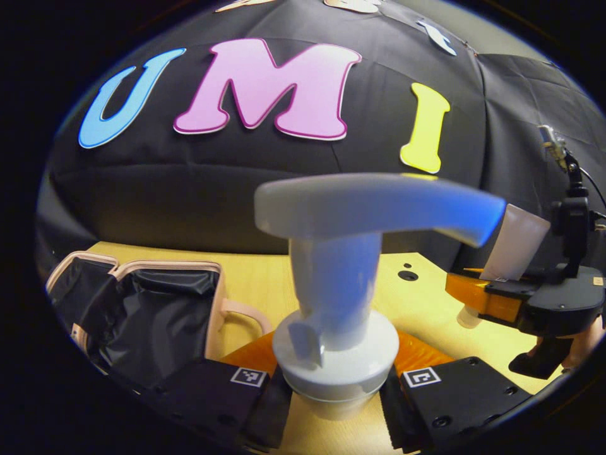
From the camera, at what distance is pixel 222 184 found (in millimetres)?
403

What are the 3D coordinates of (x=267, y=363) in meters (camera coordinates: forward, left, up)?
(0.079, 0.021, -0.074)

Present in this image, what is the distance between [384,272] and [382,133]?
39.0 cm

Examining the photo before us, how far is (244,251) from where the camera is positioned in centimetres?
50.9

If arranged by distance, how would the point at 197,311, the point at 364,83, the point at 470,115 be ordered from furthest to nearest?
the point at 470,115 → the point at 364,83 → the point at 197,311

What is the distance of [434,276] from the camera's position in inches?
18.06

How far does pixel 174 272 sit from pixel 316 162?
37.6 cm

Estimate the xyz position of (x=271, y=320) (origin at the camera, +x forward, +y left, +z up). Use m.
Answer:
(0.313, 0.060, -0.175)

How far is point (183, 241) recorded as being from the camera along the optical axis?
471mm

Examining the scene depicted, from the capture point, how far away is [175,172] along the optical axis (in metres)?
0.368

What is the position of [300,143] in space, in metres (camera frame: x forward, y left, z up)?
(0.385, 0.011, 0.192)

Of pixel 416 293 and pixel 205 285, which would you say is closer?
pixel 205 285

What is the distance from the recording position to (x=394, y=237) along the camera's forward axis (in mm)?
560

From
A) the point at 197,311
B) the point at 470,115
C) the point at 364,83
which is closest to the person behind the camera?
the point at 197,311

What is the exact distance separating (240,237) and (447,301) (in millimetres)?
520

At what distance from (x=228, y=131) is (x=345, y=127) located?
243 millimetres

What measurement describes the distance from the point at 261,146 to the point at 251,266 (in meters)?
0.303

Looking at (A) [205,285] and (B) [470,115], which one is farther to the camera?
(B) [470,115]

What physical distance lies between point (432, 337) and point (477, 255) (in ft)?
1.749

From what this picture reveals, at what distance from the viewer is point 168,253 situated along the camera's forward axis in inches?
18.67

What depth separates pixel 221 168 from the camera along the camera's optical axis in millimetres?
384

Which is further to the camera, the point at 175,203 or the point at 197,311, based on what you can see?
the point at 175,203

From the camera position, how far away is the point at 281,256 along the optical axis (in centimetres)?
52.7
